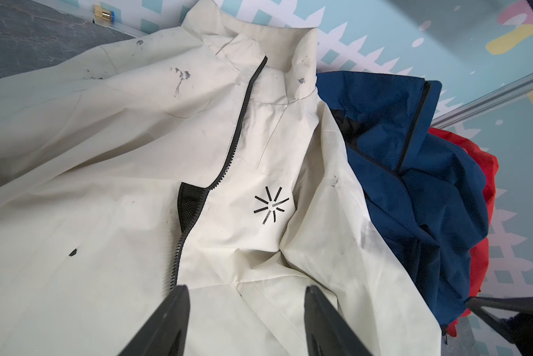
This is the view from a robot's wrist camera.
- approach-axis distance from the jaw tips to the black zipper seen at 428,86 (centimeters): 29
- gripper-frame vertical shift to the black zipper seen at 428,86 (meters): up 0.06
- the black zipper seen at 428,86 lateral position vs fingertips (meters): right 0.29
